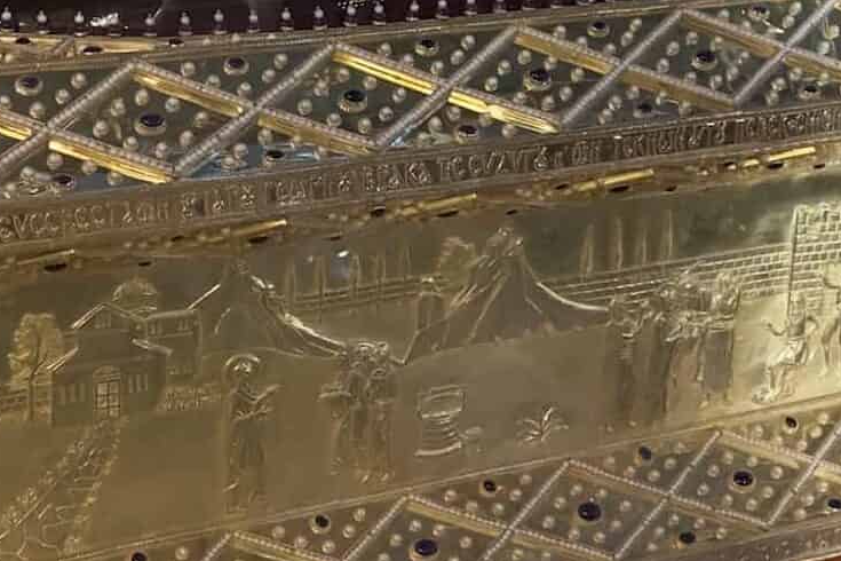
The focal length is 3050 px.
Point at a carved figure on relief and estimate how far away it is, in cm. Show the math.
Position in the image: (246, 433)
Opposite edges: (244, 510), (248, 355)
Apparent size = √((248 - 244)² + (510 - 355)²) = 155 px
Real size ≈ 11.3 cm
Depth = focal length × real size / apparent size = 3050 × 11.3 / 155 = 222.4 cm
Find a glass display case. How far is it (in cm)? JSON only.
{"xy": [343, 253], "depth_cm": 220.7}
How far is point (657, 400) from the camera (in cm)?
239.3
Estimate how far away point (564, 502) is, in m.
2.363
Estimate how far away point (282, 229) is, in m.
2.155
